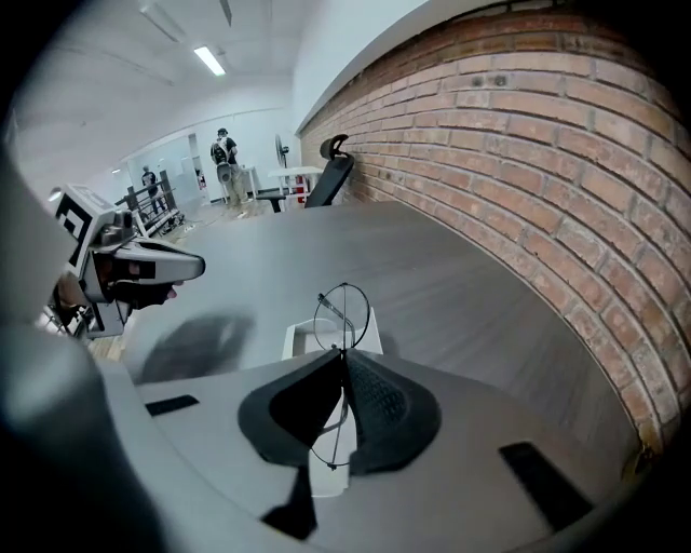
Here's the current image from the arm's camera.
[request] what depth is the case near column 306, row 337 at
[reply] Approximately 18.4 centimetres
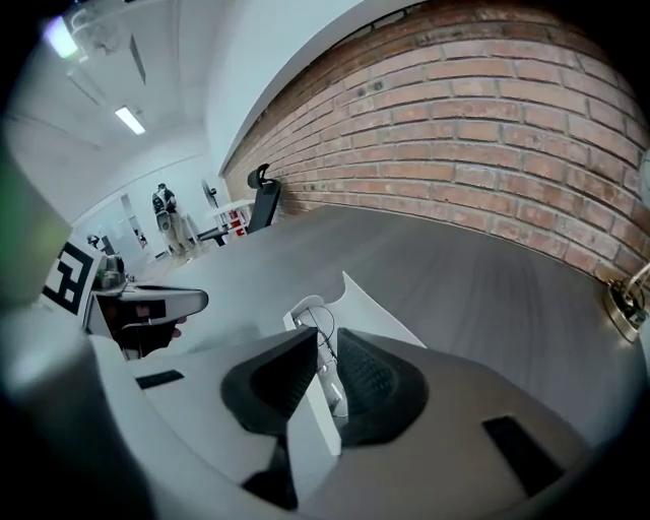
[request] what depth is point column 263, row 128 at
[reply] Approximately 93.1 centimetres
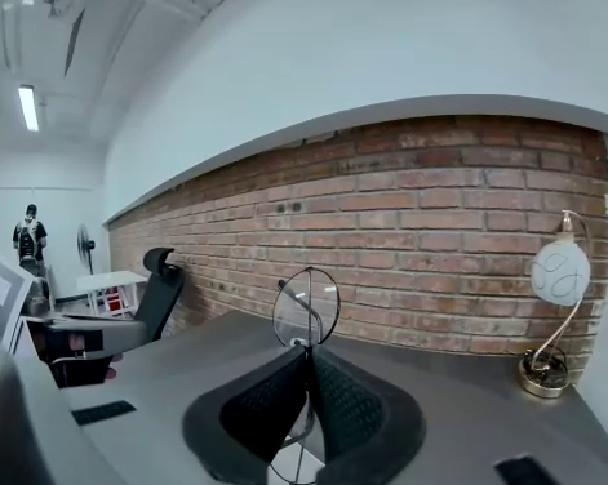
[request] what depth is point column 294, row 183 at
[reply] Approximately 70.1 centimetres
